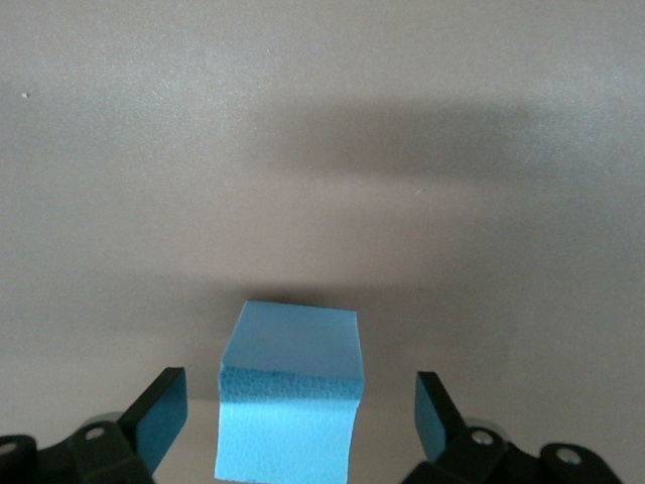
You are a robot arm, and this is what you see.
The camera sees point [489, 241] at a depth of 7.8 inches.
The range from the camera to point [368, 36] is 6.7 inches.
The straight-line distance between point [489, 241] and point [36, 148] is 8.8 inches.
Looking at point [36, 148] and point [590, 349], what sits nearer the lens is point [36, 148].
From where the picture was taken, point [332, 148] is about 7.2 inches away.
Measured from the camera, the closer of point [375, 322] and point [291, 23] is point [291, 23].
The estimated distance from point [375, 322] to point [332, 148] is 3.7 inches.
